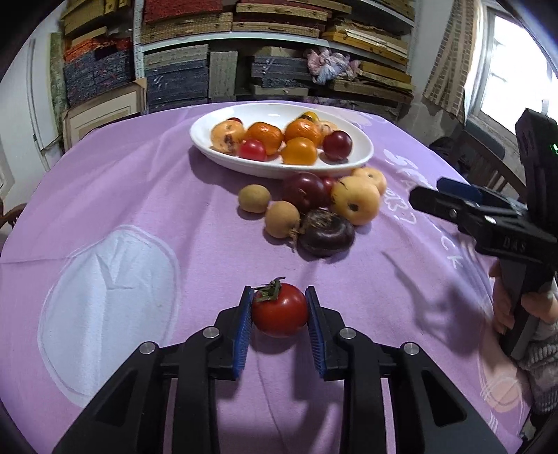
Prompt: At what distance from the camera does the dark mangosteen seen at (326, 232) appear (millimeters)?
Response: 156

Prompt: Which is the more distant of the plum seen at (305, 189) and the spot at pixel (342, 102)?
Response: spot at pixel (342, 102)

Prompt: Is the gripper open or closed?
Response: The gripper's black fingers are closed around a small round red object.

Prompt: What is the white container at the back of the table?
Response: Bowl

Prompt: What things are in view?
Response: A white bowl of fruit, loose fruits and a tomato on a purple cloth, black gripper fingers, a hand holding a black device, and shelves of folded cloth.

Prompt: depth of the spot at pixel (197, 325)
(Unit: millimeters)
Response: 121

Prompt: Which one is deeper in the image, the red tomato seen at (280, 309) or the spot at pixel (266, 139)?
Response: spot at pixel (266, 139)

